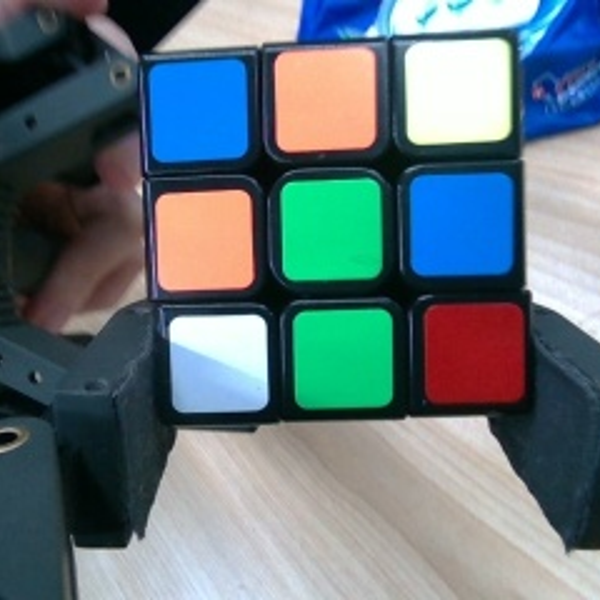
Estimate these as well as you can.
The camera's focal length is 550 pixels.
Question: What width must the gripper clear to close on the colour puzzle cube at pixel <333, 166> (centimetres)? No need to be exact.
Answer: 5

